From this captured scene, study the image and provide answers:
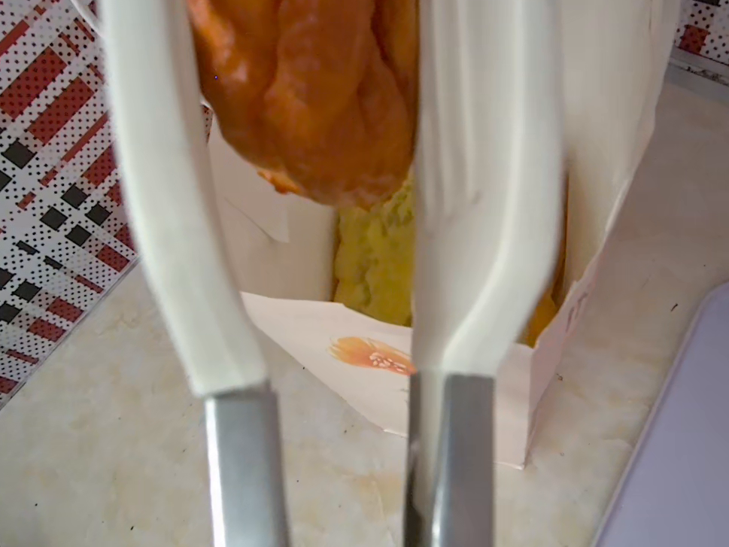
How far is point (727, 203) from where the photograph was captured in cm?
39.2

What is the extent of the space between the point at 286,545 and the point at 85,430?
52.4 cm

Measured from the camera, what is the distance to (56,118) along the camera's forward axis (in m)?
0.489

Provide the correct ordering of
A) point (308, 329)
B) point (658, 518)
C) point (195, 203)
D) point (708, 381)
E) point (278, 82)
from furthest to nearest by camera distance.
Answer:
1. point (708, 381)
2. point (658, 518)
3. point (308, 329)
4. point (278, 82)
5. point (195, 203)

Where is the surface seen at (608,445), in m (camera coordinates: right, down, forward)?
(0.167, 0.111, 0.347)

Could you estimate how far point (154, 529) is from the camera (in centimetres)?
42.6

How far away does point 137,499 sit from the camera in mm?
443

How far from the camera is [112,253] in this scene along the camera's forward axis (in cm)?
60.5

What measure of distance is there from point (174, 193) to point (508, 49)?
0.130 ft

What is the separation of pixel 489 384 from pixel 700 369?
1.170ft

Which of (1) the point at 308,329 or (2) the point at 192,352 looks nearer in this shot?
(2) the point at 192,352

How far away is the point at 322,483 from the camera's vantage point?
399 millimetres

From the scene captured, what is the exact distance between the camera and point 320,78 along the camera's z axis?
80 mm

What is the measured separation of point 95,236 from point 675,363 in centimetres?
57.8

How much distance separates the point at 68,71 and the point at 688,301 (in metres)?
0.558

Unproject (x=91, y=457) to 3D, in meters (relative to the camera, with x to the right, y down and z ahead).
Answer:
(-0.264, 0.167, 0.475)

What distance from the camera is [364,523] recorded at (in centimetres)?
37.7

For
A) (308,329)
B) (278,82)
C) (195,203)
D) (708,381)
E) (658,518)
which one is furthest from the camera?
(708,381)

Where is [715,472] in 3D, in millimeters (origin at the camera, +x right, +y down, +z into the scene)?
(221, 118, 319)

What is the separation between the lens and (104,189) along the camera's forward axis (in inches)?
22.03

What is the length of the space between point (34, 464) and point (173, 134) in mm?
572

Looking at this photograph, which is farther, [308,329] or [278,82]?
[308,329]
